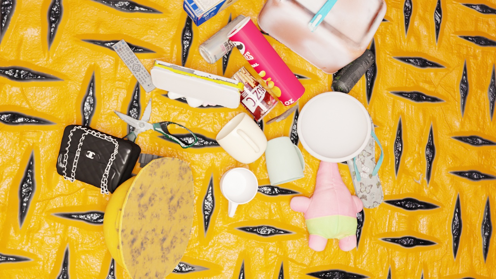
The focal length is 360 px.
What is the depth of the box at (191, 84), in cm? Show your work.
Opposite edges: (151, 75), (239, 98)
True span ≈ 20.6 cm
Span in the image = sqrt((239 - 151)^2 + (98 - 75)^2) = 91 px
Distance = focal length * true span / span in the image = 360 * 20.6 / 91 = 81.5 cm
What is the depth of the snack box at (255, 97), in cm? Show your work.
Opposite edges: (233, 74), (269, 112)
True span ≈ 12.6 cm
Span in the image = sqrt((269 - 233)^2 + (112 - 74)^2) = 52 px
Distance = focal length * true span / span in the image = 360 * 12.6 / 52 = 87.2 cm
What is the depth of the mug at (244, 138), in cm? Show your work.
Opposite edges: (226, 123), (259, 157)
True span ≈ 11.0 cm
Span in the image = sqrt((259 - 226)^2 + (157 - 123)^2) = 47 px
Distance = focal length * true span / span in the image = 360 * 11.0 / 47 = 84.3 cm
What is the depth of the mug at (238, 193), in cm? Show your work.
Opposite edges: (233, 168), (233, 216)
True span ≈ 11.3 cm
Span in the image = 216 - 168 = 48 px
Distance = focal length * true span / span in the image = 360 * 11.3 / 48 = 84.8 cm
